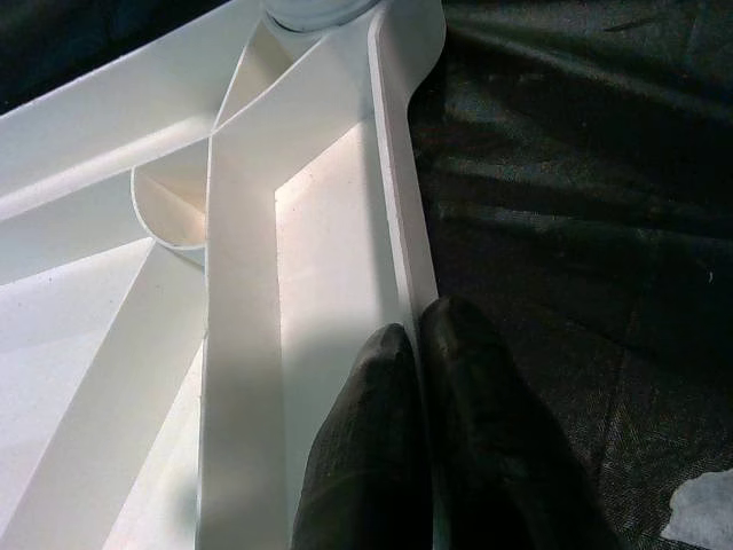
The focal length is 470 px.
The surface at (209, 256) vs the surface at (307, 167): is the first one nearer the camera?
Yep.
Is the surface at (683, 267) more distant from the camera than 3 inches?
Yep.
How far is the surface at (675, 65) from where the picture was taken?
It's roughly 5.2 inches from the lens.
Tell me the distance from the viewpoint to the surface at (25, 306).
That's 8.7 inches.
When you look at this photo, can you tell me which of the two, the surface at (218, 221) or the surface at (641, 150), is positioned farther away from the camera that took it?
Farther: the surface at (218, 221)
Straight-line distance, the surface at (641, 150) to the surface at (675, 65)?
Roughly 1.2 inches in a straight line.
